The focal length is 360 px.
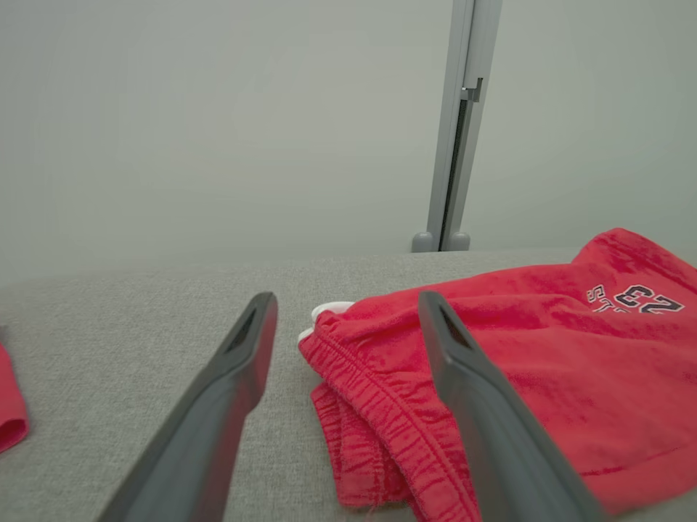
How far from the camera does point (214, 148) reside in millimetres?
586

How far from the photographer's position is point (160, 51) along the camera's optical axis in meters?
0.52

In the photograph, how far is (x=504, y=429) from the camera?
0.203 ft

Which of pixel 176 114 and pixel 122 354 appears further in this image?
pixel 176 114

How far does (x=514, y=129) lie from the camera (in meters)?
0.59

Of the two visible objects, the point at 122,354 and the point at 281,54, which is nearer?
the point at 122,354

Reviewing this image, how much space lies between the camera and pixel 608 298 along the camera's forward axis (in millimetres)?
251

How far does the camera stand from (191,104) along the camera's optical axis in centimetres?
55.2

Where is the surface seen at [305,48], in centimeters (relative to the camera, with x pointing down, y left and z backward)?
(-30.7, 6.2, -52.4)

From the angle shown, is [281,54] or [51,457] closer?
[51,457]

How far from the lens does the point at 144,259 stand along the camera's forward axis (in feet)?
2.23

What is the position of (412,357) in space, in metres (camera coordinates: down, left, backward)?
(0.045, -0.030, -0.164)

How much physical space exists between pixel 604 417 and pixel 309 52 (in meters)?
0.56

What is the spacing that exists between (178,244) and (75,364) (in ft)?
1.57

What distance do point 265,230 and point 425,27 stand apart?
1.351 feet

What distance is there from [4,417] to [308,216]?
521 mm

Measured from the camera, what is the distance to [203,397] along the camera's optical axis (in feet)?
0.22

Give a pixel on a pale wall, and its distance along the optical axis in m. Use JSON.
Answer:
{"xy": [181, 108], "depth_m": 0.554}

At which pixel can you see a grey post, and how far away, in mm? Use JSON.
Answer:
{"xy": [461, 124], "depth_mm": 605}
